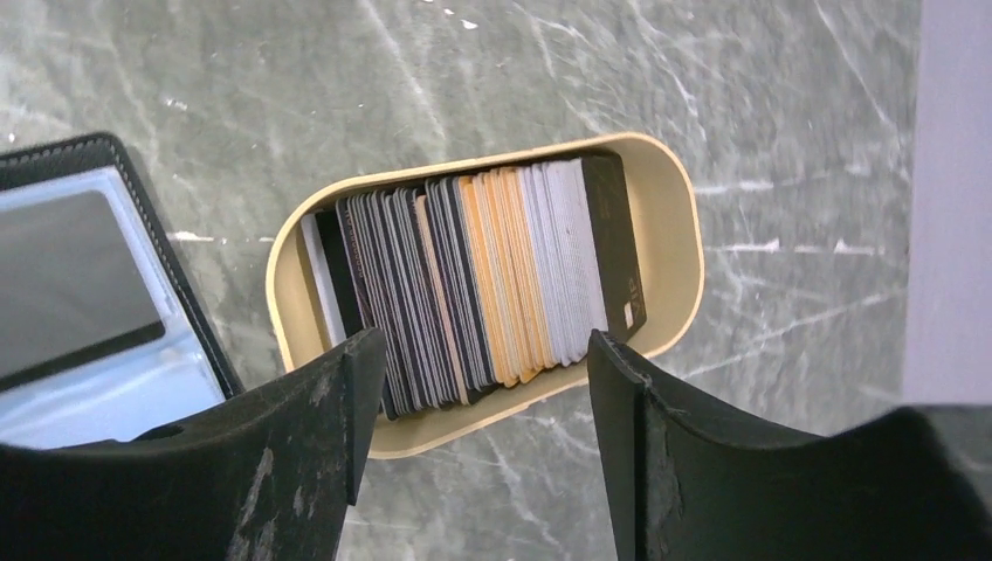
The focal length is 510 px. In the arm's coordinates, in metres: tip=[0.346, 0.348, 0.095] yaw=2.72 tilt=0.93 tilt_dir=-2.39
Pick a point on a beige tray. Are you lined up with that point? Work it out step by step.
Beige tray: at (662, 201)
Going straight down, the gripper lands at: (428, 321)
Offset right in the picture: about 0.121 m
Offset up in the picture: about 0.052 m
Picture right, in the arm's axes = (cos(yaw), sin(yaw)) = (cos(2.72), sin(2.72)) = (-0.912, 0.409)
Picture up, in the arm's axes = (-sin(yaw), cos(yaw)) = (-0.409, -0.912)
Move = offset right * picture right + offset up * picture up = 0.121 * (-0.912, 0.409) + 0.052 * (-0.409, -0.912) = (-0.132, 0.002) m
Target = tip + move = (0.346, 0.348) + (-0.132, 0.002) = (0.214, 0.350) m
Length of the move = sqrt((-0.132)^2 + 0.002^2) = 0.132 m
Lined up (within 0.02 m)? 0.132 >= 0.02, so no
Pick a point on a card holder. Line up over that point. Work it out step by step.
Card holder: at (115, 367)
Going straight down, the gripper lands at: (428, 321)
Offset right in the picture: about -0.105 m
Offset up in the picture: about -0.013 m
Picture right, in the arm's axes = (cos(yaw), sin(yaw)) = (cos(2.72), sin(2.72)) = (-0.912, 0.409)
Picture up, in the arm's axes = (-sin(yaw), cos(yaw)) = (-0.409, -0.912)
Move = offset right * picture right + offset up * picture up = -0.105 * (-0.912, 0.409) + (-0.013) * (-0.409, -0.912) = (0.101, -0.031) m
Target = tip + move = (0.346, 0.348) + (0.101, -0.031) = (0.447, 0.317) m
Length of the move = sqrt(0.101^2 + (-0.031)^2) = 0.106 m
Lined up before the move (within 0.02 m)? 0.106 >= 0.02, so no
